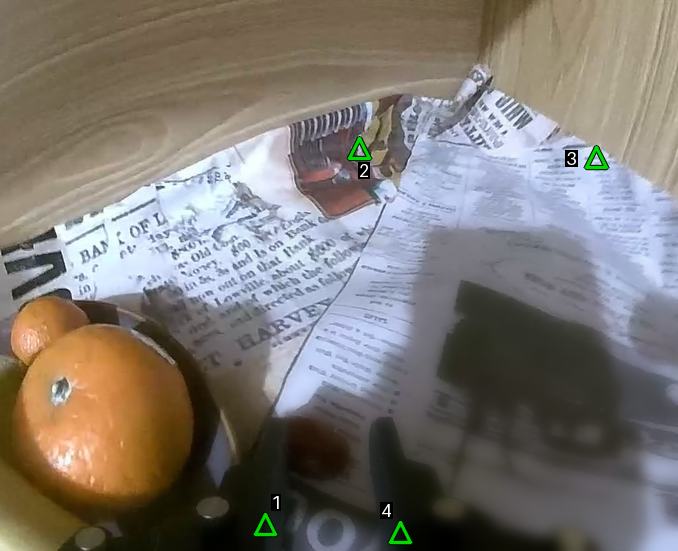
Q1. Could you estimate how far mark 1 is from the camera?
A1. The depth is 0.070 m.

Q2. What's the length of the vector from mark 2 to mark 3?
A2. That's roughly 0.173 m.

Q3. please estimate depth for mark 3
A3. Approximately 0.234 m.

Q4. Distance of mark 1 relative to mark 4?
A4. Around 0.028 m.

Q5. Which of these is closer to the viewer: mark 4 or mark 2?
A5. The closer one is mark 4.

